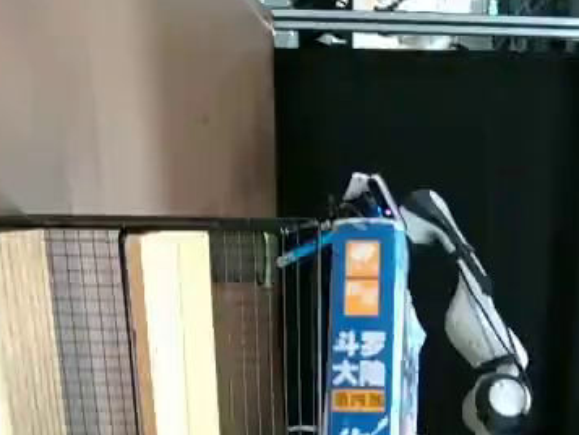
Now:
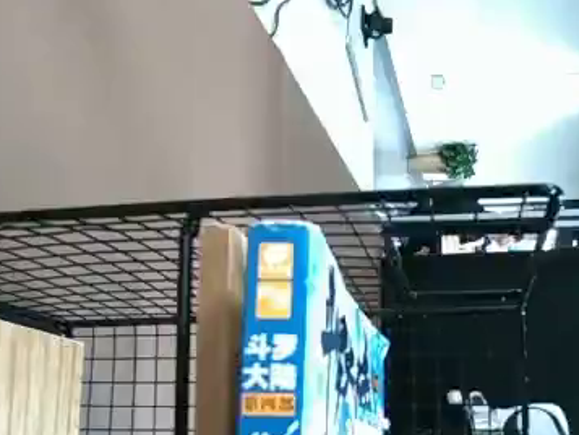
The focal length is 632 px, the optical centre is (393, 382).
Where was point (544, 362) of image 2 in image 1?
[424, 166]
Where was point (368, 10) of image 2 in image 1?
out of view
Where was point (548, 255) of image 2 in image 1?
[433, 60]
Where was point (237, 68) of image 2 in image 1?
out of view
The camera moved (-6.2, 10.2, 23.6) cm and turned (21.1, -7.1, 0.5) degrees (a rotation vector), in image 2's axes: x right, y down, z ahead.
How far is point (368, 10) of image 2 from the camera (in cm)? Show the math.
In image 1: out of view, so can't triangulate
Depth ~ 128.8 cm
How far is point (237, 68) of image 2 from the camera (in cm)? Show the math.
In image 1: out of view, so can't triangulate
Depth ~ 59.8 cm
